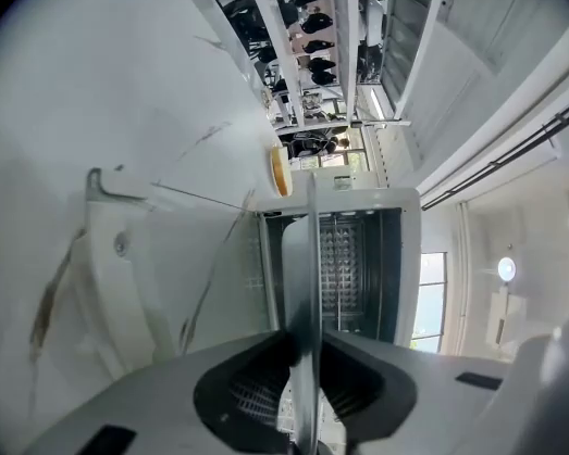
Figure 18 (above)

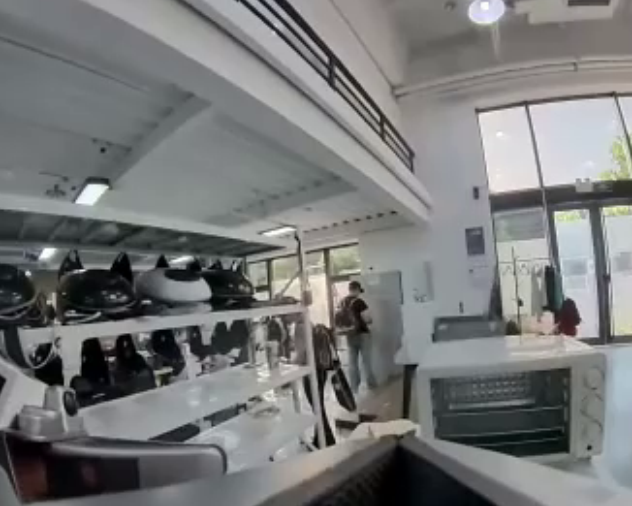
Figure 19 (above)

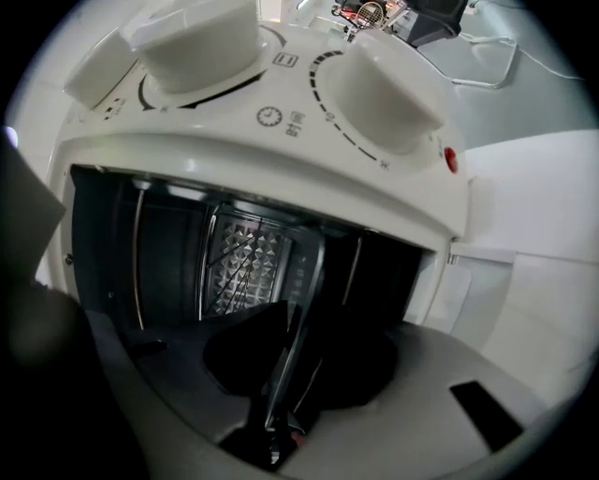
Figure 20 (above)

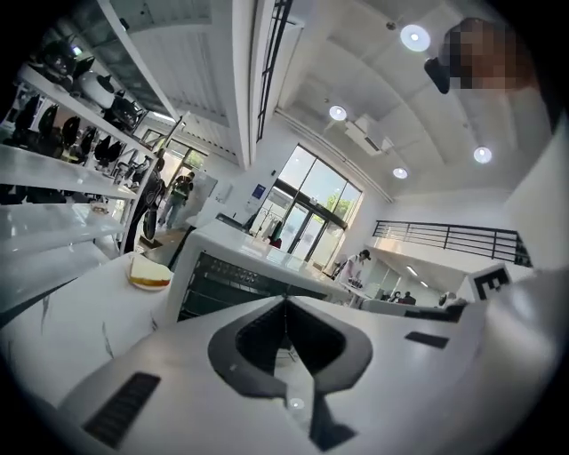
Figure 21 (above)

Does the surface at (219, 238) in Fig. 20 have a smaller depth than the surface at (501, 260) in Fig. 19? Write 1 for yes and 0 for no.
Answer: 1
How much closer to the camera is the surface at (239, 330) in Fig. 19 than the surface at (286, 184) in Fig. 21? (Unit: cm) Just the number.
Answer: 229.9
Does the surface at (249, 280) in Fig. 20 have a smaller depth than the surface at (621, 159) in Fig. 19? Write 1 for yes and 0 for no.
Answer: 1
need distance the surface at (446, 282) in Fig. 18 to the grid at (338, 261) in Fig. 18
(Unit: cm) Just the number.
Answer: 534.5
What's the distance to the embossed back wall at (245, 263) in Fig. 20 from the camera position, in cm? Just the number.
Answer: 27.3
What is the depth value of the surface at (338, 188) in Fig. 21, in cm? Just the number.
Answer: 503.0
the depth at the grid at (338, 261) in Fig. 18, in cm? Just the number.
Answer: 46.8
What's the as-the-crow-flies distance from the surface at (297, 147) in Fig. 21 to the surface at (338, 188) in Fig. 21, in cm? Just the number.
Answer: 226.5
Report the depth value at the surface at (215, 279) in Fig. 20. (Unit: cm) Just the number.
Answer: 25.8
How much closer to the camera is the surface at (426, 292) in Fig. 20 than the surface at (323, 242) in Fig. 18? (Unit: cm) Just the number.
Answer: 42.0
